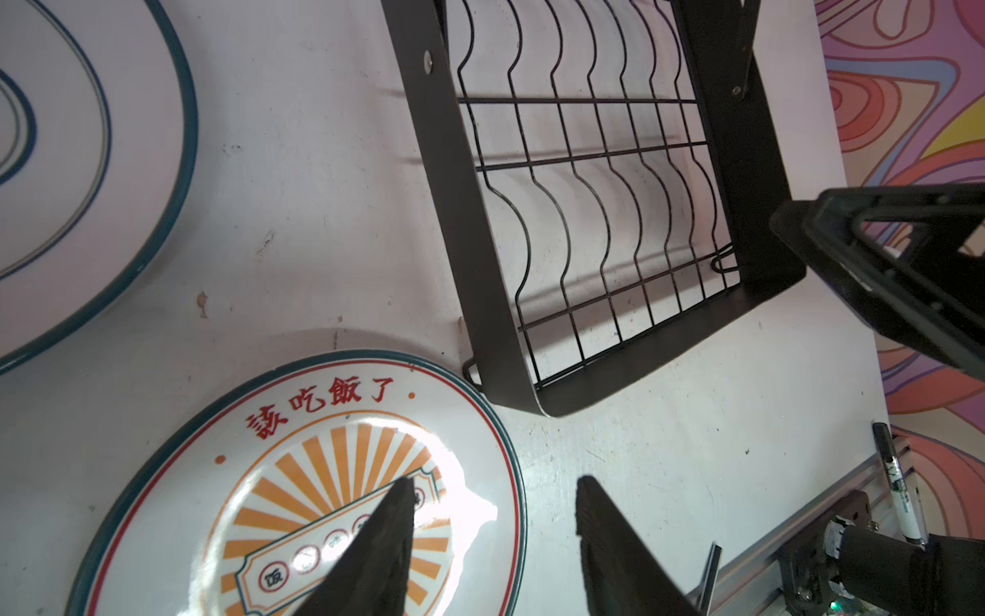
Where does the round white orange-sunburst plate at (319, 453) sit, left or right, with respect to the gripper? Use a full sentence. The round white orange-sunburst plate at (319, 453) is positioned to the gripper's left.
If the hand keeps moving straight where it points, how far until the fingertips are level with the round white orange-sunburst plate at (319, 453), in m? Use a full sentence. Counting only the direction the gripper points, the round white orange-sunburst plate at (319, 453) is ahead of the jaw tips by 0.06m.
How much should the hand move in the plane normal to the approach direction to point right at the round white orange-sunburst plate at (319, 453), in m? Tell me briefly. You'd move 0.08m to the left and 0.05m down.
